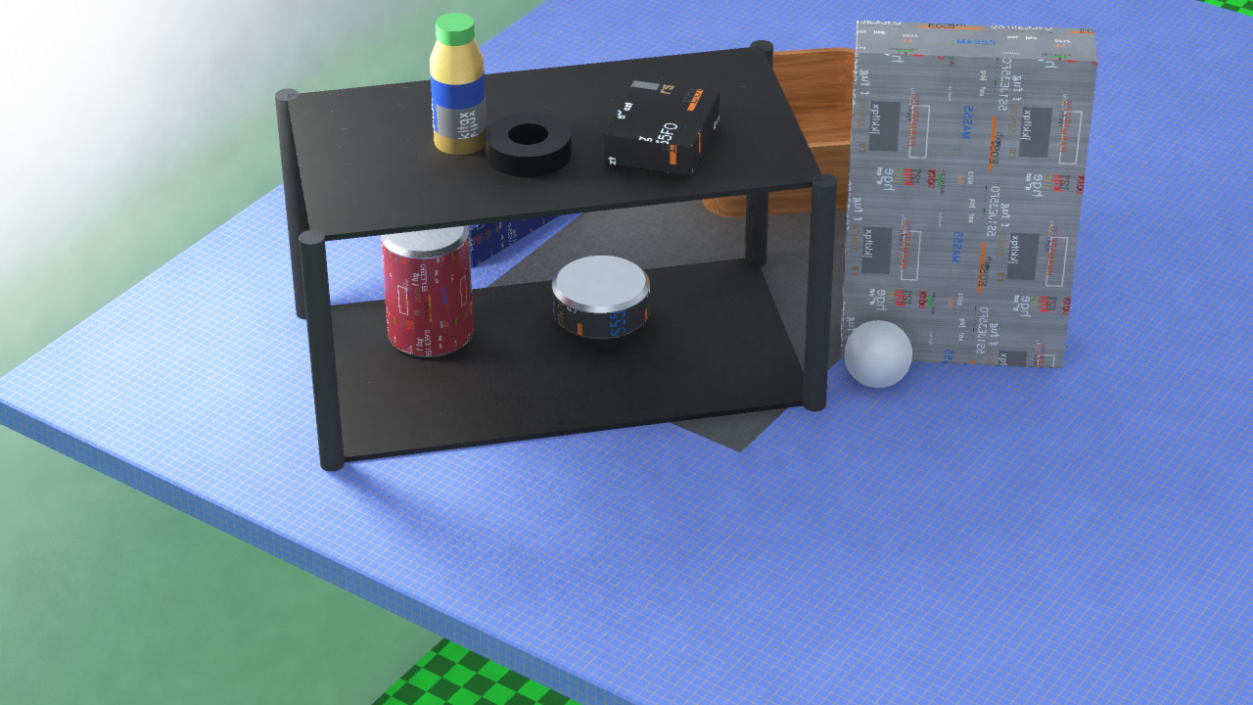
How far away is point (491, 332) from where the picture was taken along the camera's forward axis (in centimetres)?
229.0

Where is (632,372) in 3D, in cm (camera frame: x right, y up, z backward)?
(0.5, -1.7, -224.2)

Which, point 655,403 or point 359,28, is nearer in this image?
point 655,403

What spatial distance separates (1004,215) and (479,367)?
0.459 meters

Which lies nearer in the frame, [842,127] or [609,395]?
[609,395]

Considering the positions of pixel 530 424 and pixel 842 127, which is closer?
pixel 530 424

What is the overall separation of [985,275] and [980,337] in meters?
0.063

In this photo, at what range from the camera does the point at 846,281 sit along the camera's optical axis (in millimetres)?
2217

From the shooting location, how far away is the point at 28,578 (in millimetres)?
2517

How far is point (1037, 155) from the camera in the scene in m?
2.128

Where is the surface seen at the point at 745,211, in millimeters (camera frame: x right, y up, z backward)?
(109, 129, -2438)

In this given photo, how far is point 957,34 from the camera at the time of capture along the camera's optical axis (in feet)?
6.910

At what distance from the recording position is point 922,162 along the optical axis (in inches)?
84.29

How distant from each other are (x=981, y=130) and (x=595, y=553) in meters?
0.457

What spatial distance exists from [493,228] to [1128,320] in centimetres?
56.6

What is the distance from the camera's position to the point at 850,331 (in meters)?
2.247

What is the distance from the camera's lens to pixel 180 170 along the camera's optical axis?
8.208ft

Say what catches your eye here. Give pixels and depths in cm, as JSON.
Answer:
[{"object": "ball", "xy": [878, 353], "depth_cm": 219.4}, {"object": "bottle", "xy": [457, 86], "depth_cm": 207.7}]
